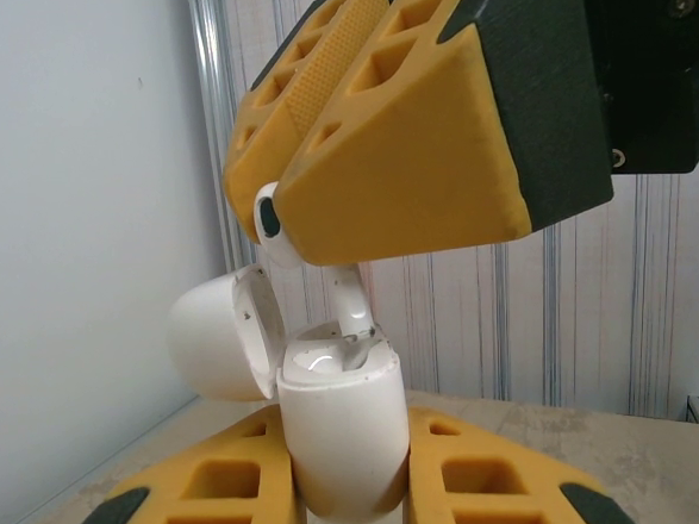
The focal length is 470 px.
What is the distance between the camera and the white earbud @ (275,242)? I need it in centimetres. 7.8 cm
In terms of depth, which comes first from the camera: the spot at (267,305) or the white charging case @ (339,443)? the white charging case @ (339,443)
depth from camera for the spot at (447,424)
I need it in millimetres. 78 mm
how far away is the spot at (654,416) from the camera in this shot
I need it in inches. 26.3 in
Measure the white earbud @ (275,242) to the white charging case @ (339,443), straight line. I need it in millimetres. 33 mm
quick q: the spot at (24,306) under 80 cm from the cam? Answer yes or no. yes
